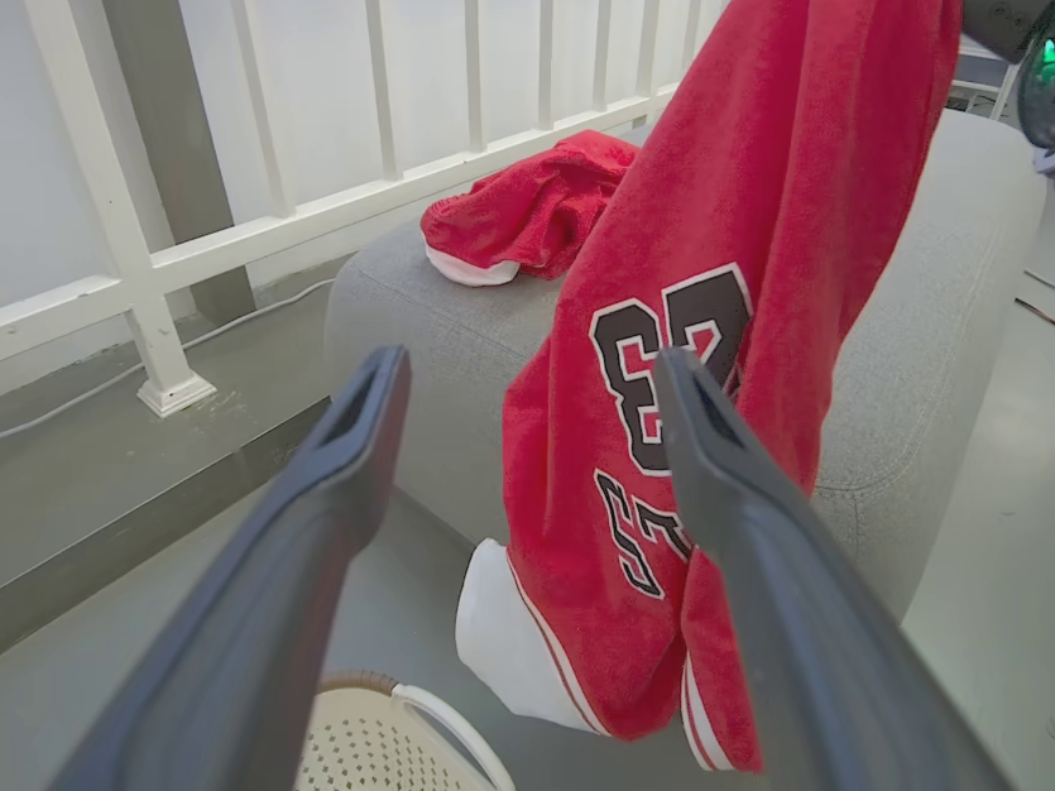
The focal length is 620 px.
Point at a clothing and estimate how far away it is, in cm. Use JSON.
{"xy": [738, 249], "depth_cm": 22.5}
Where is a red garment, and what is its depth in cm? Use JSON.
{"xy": [513, 228], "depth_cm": 48.9}
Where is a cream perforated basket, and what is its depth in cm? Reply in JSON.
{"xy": [378, 758], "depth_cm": 47.7}
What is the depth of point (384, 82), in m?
0.867
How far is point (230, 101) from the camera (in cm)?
92.5
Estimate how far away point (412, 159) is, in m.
1.249
